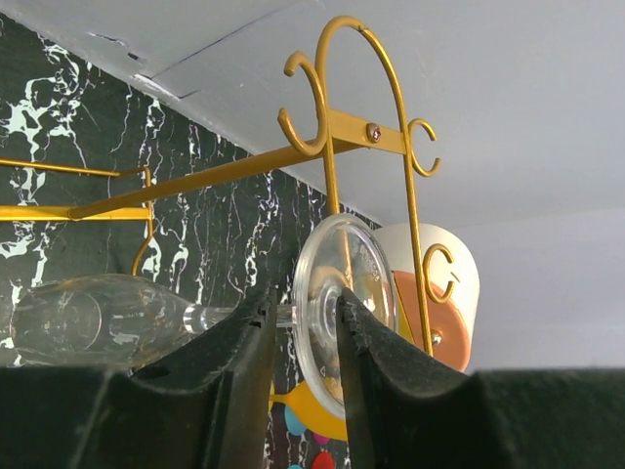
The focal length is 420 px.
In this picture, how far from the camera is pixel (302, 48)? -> 45.4 centimeters.
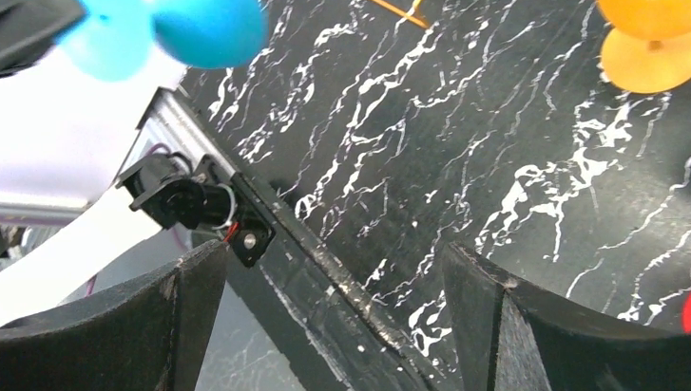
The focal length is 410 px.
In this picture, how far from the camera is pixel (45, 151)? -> 69.8 centimeters.
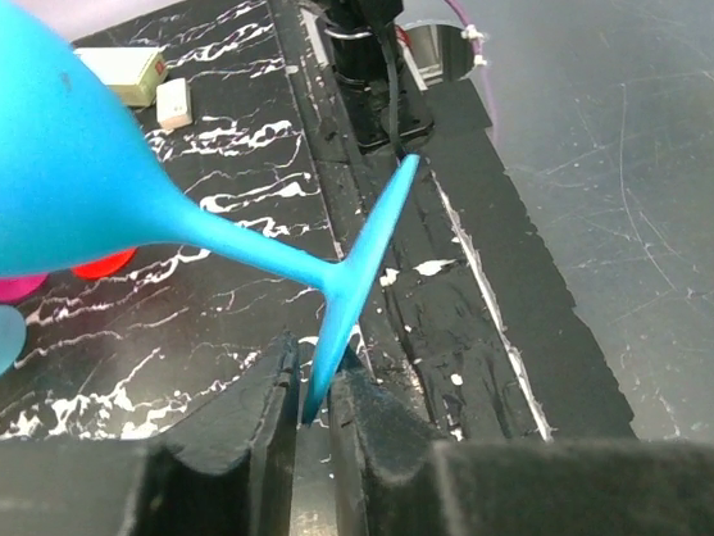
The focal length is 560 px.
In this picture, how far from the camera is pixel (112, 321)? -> 44.9 centimeters.
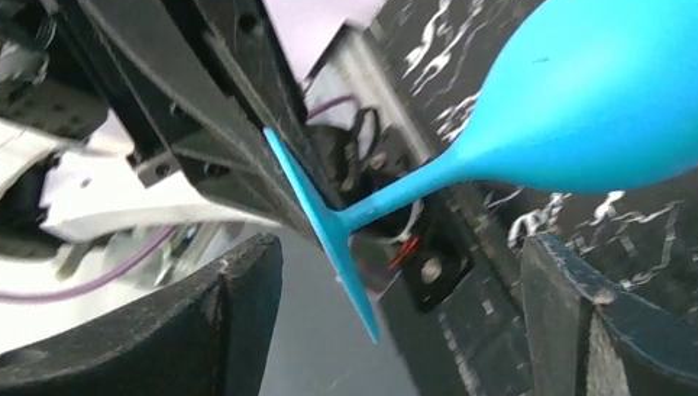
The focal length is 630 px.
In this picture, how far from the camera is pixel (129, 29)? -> 21.6 centimeters.
